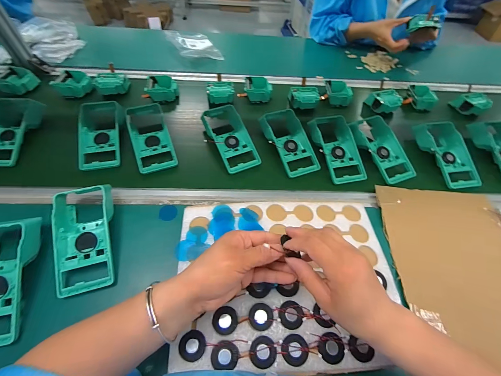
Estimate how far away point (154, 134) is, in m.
0.533
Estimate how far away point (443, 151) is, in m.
0.558
